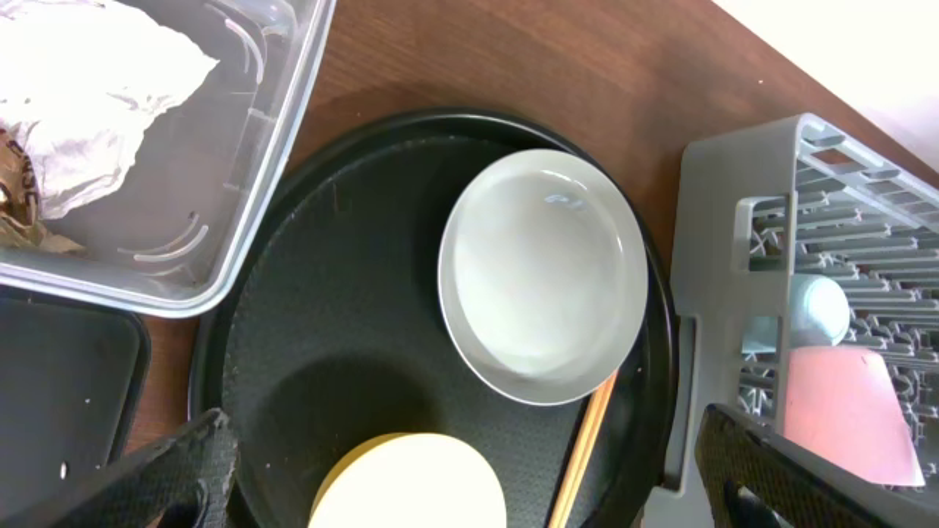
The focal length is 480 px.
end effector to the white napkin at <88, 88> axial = 16 centimetres
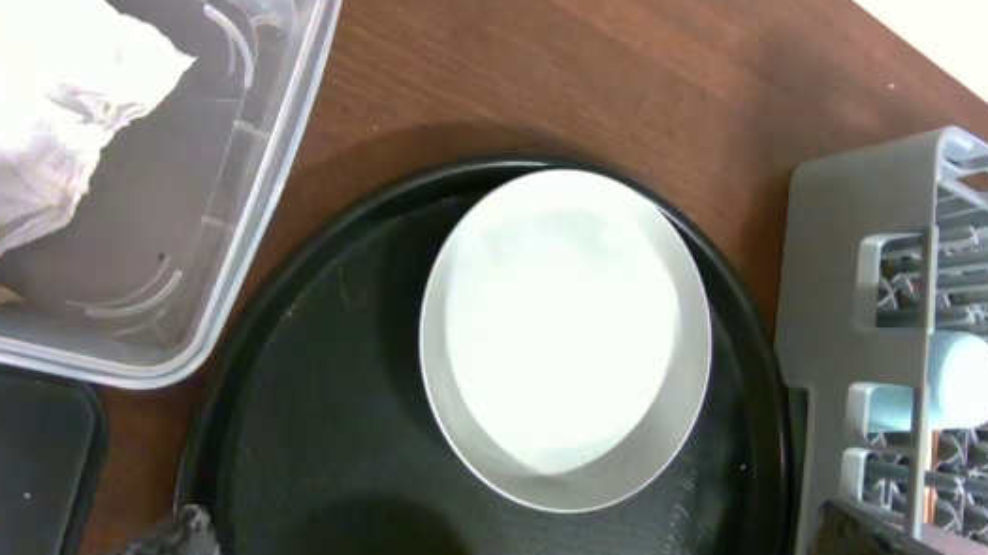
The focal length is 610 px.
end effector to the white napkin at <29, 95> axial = 16 centimetres
